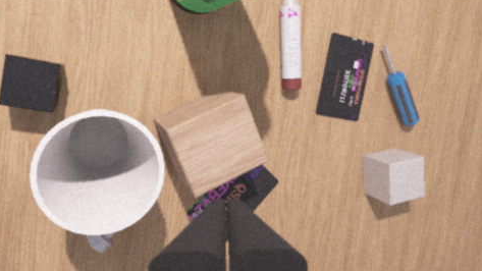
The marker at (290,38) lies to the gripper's right.
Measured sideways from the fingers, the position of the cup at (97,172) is 10.6cm to the left.
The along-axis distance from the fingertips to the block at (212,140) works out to 11.6cm.
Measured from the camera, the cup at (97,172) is 32.7cm away.
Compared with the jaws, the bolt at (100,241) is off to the left.
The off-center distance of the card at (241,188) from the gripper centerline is 1.8cm to the right.
